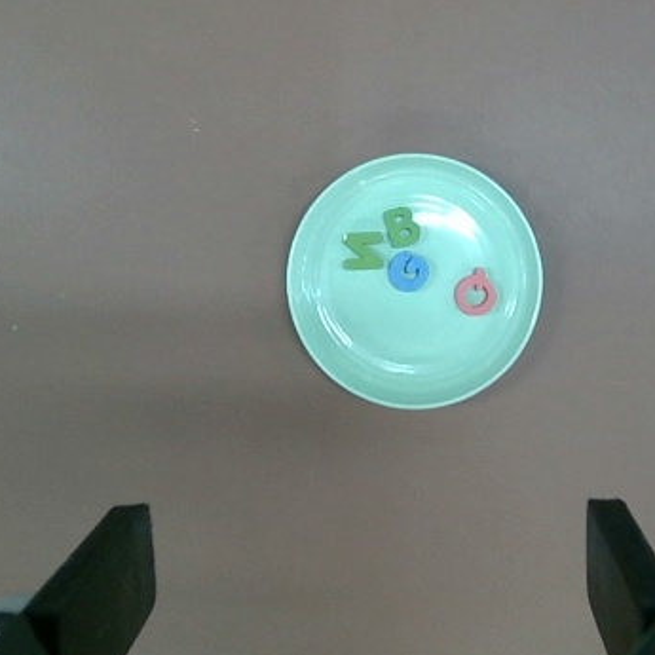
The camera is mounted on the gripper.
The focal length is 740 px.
In this wrist-cam shot, is the green plate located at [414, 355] right of the fingers? Answer: yes
If we only count the gripper's forward direction, how far is the green plate from the fingertips (cm)? No need to be exact. Spell it out. Answer: forty-two centimetres
